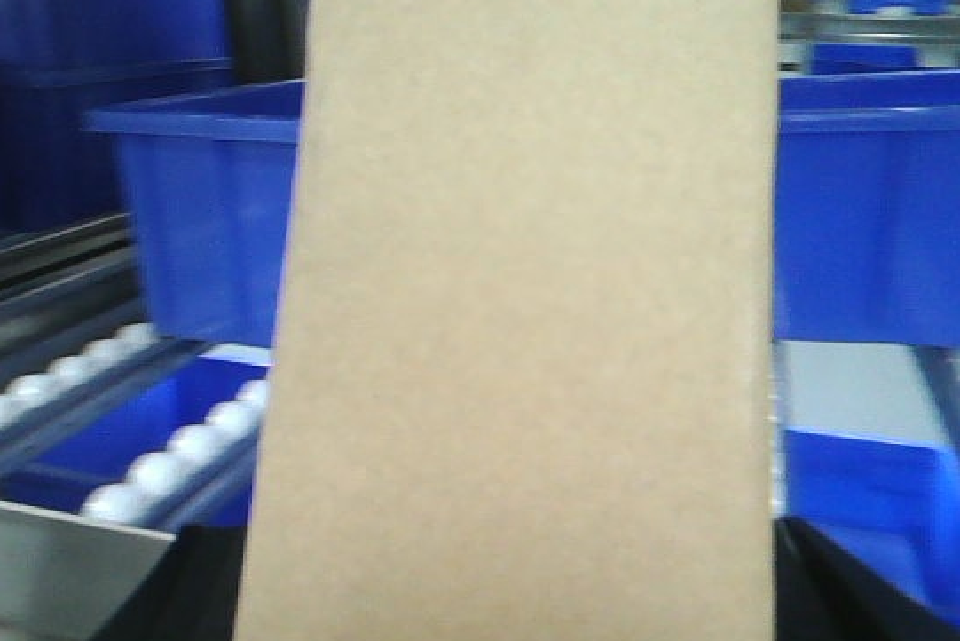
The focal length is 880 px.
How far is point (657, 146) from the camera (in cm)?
8.4
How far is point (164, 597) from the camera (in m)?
0.092
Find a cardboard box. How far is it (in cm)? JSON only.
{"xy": [515, 387], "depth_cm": 8.2}
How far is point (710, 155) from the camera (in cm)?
8.3
